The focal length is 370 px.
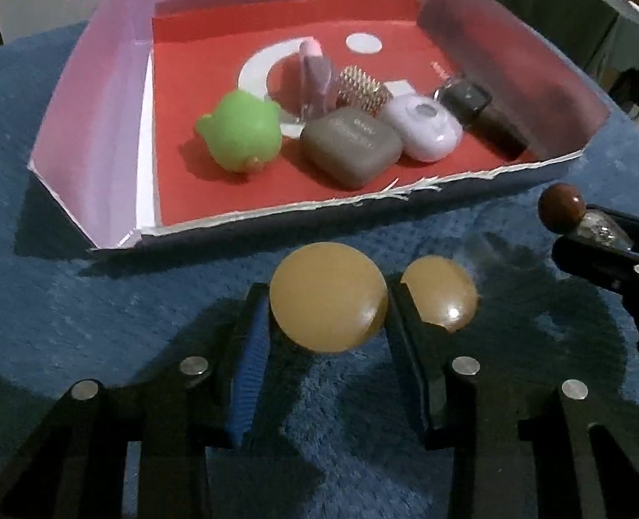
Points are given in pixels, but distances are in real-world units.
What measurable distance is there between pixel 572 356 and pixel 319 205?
15.9 centimetres

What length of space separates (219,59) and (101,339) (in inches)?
8.60

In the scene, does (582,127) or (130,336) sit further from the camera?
(582,127)

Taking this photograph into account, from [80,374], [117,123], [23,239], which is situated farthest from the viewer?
[117,123]

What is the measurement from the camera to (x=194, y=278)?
0.166 metres

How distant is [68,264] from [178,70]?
16.8 centimetres

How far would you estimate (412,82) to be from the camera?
0.264 m

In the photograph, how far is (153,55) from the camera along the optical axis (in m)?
0.243

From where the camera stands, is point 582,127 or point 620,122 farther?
point 620,122

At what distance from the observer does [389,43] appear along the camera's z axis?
28.7 centimetres

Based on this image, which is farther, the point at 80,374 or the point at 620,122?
the point at 620,122

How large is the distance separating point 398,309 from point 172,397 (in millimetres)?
66

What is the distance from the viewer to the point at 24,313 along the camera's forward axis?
140mm

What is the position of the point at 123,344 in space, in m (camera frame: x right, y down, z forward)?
(-0.085, 0.040, 0.145)

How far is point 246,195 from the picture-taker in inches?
7.42

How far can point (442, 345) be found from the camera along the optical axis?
0.285 ft

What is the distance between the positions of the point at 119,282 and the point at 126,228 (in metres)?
0.030

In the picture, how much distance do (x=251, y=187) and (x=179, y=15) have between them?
17.7 centimetres

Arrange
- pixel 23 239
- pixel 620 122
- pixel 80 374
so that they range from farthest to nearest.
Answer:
1. pixel 620 122
2. pixel 23 239
3. pixel 80 374

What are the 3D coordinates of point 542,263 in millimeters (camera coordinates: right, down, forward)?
(131, 7, 193)

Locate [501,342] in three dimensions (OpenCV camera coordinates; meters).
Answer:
(0.089, 0.044, 0.167)

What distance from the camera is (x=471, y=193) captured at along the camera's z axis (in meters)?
0.201

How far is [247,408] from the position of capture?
81 mm
